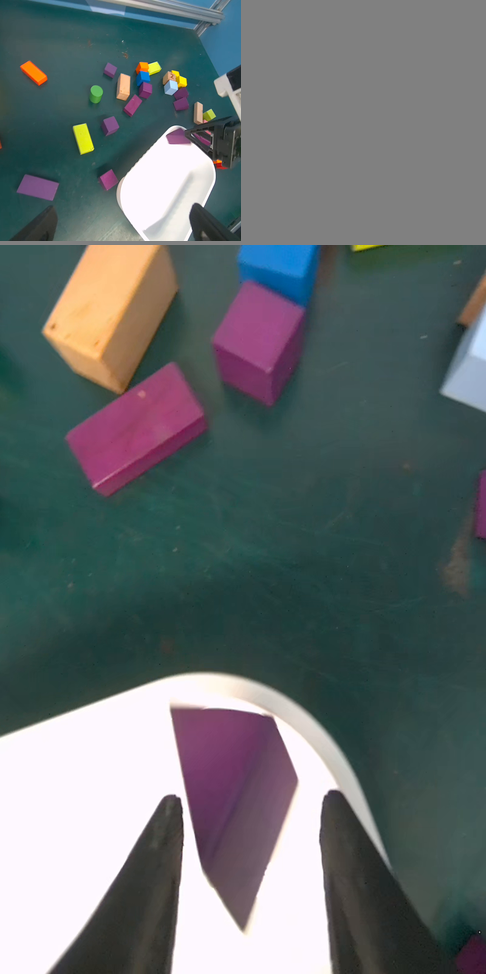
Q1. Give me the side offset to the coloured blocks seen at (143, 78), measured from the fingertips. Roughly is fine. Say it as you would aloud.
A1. Right by six centimetres

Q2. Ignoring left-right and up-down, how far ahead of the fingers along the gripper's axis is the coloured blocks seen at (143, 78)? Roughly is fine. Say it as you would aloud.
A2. Thirty-five centimetres

